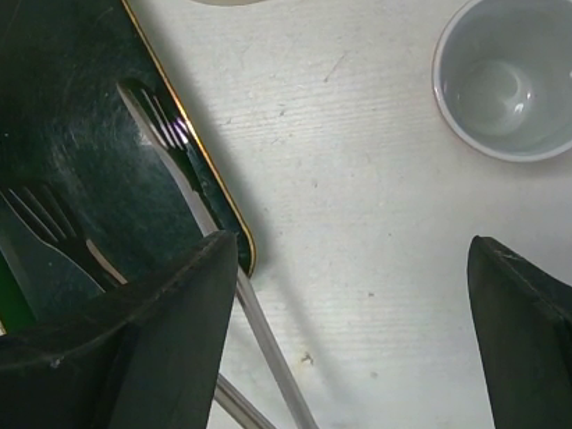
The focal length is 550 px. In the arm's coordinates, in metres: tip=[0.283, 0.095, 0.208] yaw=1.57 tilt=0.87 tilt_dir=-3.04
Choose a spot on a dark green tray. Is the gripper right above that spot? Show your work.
Dark green tray: at (32, 38)
Where the gripper would land: (392, 205)
Error right in the picture ≈ -0.248 m
Error up in the picture ≈ 0.112 m
Picture right, in the arm's axes = (cos(yaw), sin(yaw)) = (cos(1.57), sin(1.57)) = (0.001, 1.000)
Picture up, in the arm's axes = (-sin(yaw), cos(yaw)) = (-1.000, 0.001)
Move = error right × picture right + error up × picture up = -0.248 × (0.001, 1.000) + 0.112 × (-1.000, 0.001) = (-0.112, -0.248) m
Target = tip + move = (0.283, 0.095) + (-0.112, -0.248) = (0.171, -0.153) m
Length of the move = √((-0.112)² + (-0.248)²) = 0.272 m
Lined up (within 0.02 m)? 0.272 ≥ 0.02, so no
